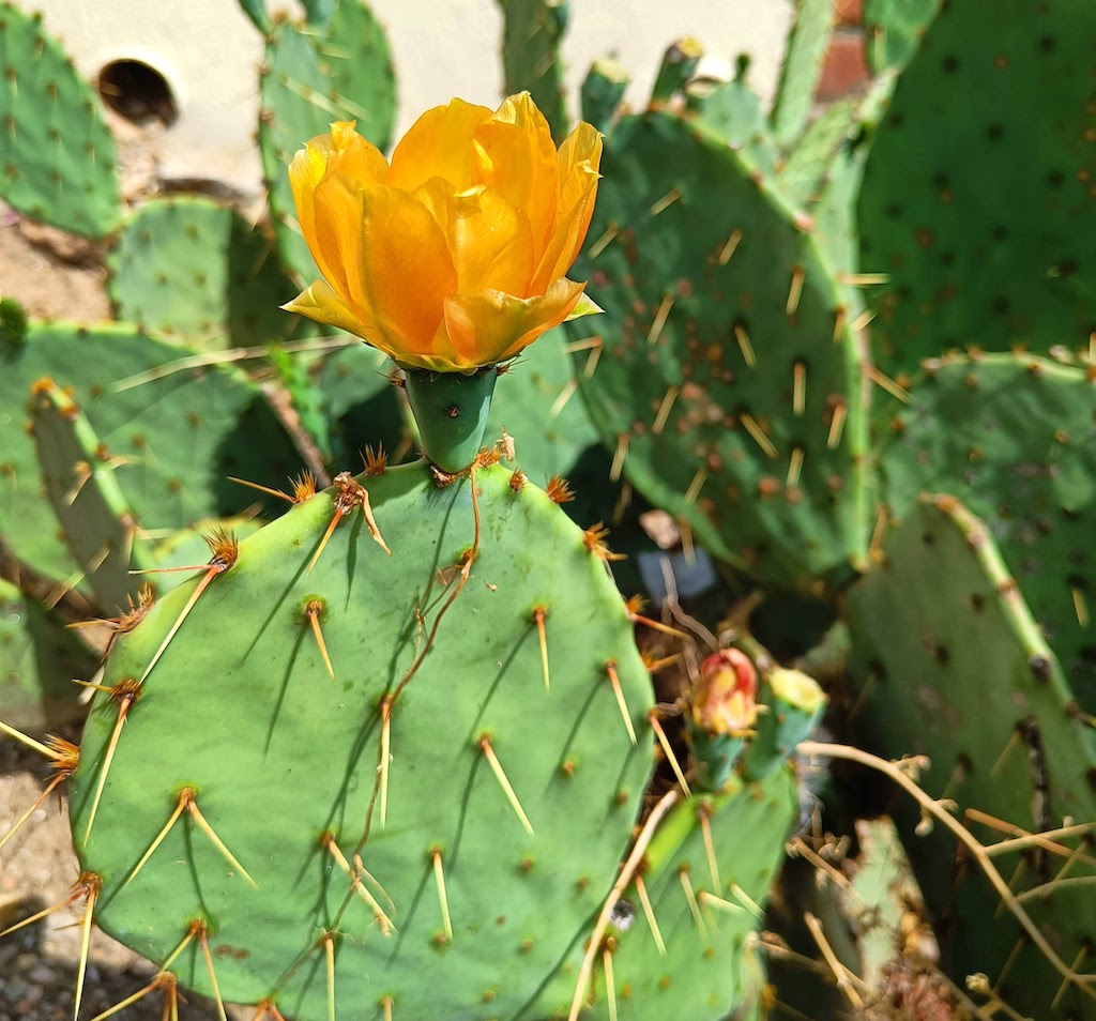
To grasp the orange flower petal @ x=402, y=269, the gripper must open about 0.8 inches.
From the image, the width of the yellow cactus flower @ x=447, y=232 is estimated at 3.1 inches.
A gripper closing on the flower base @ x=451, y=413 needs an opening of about 0.8 inches.
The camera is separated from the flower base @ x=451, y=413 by 13.9 inches.
